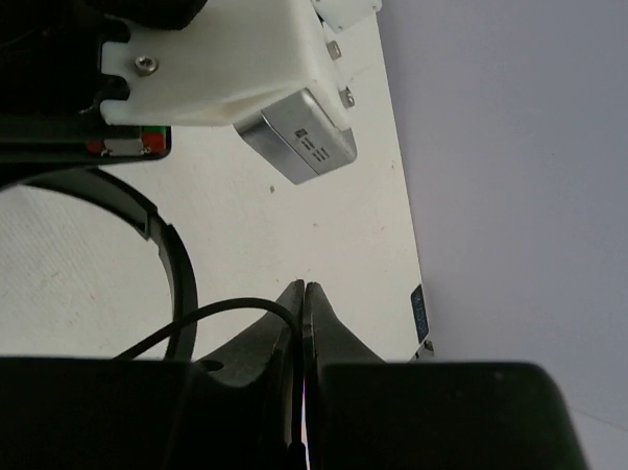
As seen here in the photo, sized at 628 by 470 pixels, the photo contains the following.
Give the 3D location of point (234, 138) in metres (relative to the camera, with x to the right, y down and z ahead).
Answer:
(-0.069, -0.084, 0.359)

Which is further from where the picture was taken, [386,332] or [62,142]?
[386,332]

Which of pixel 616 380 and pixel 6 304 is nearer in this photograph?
pixel 6 304

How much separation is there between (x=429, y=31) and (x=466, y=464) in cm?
49.8

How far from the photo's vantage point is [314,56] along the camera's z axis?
106 millimetres

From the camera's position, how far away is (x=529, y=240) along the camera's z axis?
497mm

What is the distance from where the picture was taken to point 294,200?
1.383ft

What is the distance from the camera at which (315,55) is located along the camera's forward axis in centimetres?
10.6

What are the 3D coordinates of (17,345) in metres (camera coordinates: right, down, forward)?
(-0.193, 0.072, 0.265)

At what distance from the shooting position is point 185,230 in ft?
1.111

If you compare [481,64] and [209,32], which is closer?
[209,32]

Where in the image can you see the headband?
(175, 255)

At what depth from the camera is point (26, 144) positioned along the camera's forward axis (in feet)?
0.340

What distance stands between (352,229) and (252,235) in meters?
0.149

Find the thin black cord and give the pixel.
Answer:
(212, 311)

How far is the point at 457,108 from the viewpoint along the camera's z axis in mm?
472

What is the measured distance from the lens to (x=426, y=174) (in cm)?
54.7

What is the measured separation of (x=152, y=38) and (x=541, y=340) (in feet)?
2.013

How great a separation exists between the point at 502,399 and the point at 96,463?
3.2cm
